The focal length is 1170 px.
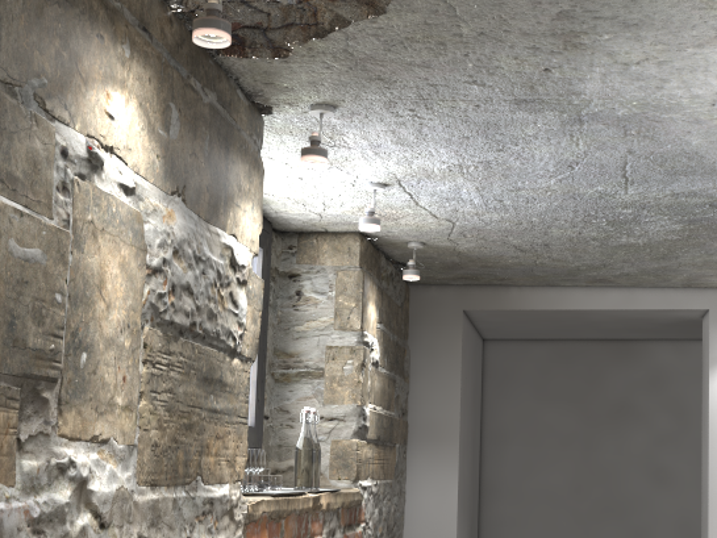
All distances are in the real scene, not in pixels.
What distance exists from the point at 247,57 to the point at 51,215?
101 cm

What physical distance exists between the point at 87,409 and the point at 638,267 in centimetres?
380

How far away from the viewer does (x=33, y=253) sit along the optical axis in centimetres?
196

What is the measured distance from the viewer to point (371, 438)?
506 cm

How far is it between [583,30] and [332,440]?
103 inches

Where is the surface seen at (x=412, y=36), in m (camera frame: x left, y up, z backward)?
(-0.13, 0.53, -2.72)

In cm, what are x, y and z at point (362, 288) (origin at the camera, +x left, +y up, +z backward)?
(-2, -8, -489)

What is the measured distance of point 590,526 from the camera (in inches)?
283

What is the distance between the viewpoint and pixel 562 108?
317 cm

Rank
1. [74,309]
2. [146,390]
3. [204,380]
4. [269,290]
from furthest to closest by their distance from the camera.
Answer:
[269,290] > [204,380] > [146,390] > [74,309]

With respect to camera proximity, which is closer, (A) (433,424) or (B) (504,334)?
(A) (433,424)

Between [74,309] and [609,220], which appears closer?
[74,309]

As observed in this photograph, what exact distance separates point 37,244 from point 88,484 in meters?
0.48

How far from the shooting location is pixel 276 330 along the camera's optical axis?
492 cm

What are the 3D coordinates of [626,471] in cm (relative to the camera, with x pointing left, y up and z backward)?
(-169, -128, -719)

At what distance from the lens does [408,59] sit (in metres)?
2.87

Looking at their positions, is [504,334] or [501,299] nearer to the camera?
[501,299]

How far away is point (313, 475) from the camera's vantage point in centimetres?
416

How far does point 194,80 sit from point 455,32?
62 cm

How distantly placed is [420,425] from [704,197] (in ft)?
8.14

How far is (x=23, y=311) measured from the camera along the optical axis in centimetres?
192

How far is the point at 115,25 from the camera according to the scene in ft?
7.60

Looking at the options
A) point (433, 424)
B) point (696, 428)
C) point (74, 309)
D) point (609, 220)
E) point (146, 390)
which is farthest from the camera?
point (696, 428)
